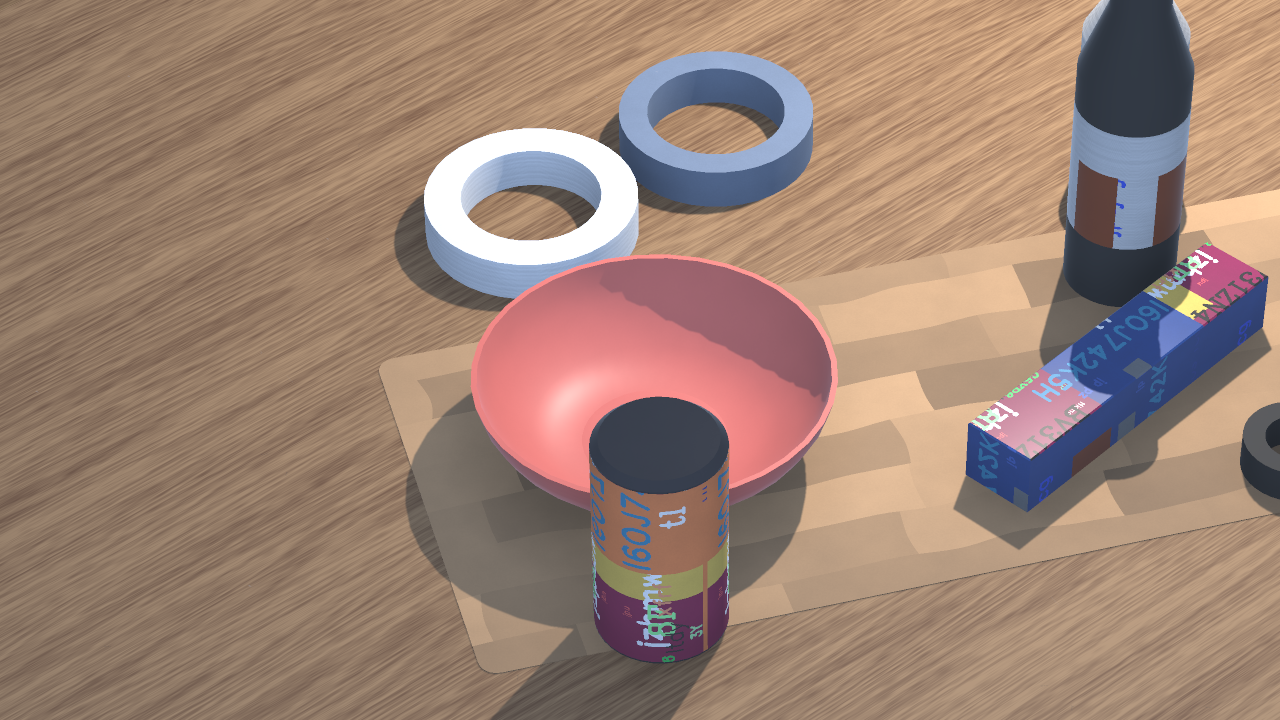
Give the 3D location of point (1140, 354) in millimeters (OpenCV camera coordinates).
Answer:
(255, -3, 2144)

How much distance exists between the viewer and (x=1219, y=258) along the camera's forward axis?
86.58 inches

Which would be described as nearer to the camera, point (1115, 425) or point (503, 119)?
point (1115, 425)

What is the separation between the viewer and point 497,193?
2.31m

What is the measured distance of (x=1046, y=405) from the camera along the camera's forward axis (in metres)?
2.12

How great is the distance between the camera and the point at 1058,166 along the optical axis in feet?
7.60

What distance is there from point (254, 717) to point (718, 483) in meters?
0.25

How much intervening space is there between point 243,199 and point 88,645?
34.4cm

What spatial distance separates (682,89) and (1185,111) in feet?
1.06

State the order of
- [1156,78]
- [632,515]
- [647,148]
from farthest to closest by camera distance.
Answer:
[647,148] → [1156,78] → [632,515]

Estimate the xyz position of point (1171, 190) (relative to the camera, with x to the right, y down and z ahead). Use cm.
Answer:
(27.6, -8.8, 218.4)

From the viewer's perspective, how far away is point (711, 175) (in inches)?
89.76

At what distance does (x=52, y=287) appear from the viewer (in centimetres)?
225.2

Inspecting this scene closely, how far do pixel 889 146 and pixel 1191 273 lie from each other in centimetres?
21.8

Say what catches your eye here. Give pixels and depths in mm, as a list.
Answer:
- bowl (653, 349): 2191 mm
- can (660, 529): 1971 mm

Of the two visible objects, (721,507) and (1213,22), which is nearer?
(721,507)

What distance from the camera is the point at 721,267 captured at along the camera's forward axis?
2.18m

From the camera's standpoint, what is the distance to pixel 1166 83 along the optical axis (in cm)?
213.4
